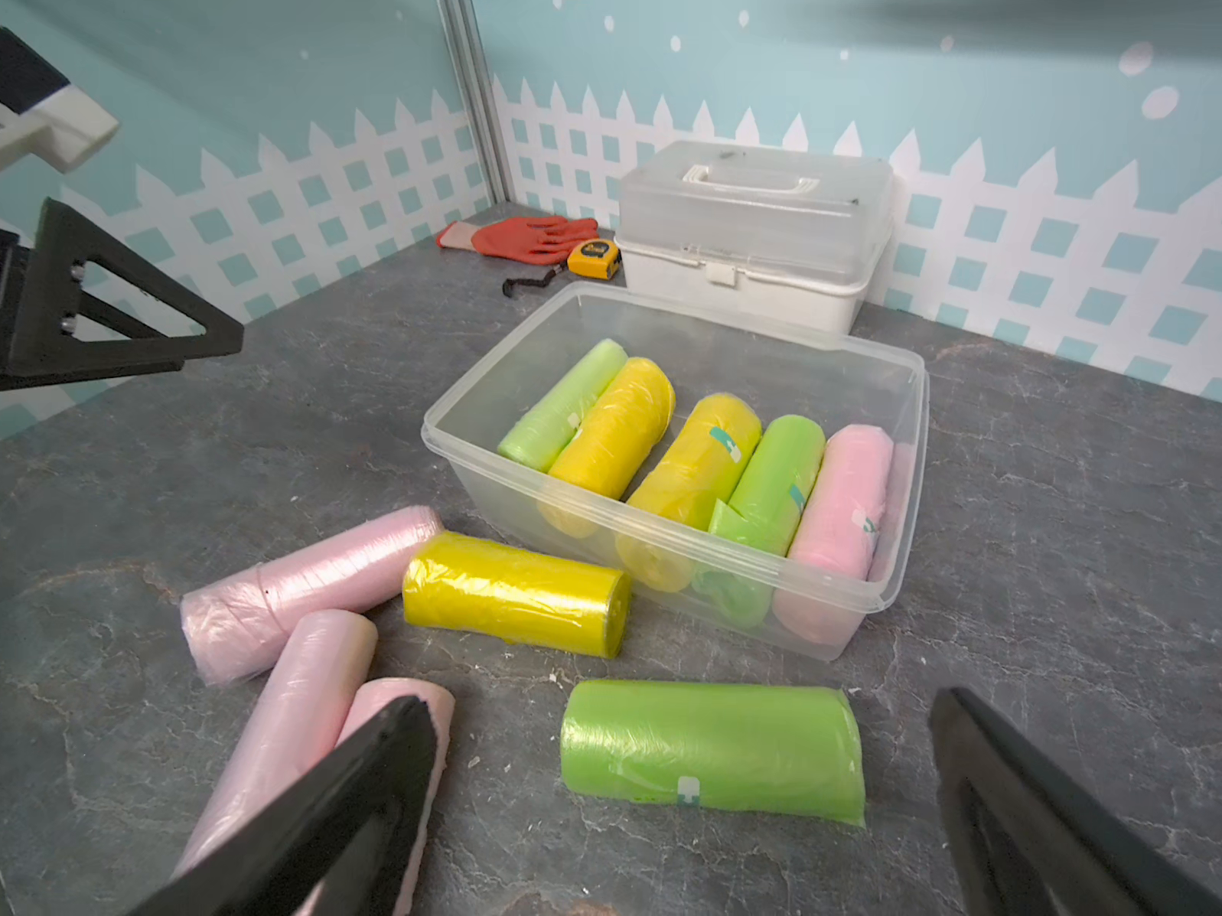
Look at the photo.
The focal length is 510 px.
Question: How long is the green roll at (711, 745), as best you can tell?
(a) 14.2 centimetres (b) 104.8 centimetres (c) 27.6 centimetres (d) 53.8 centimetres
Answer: a

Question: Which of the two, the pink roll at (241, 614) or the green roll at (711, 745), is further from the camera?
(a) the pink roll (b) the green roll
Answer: a

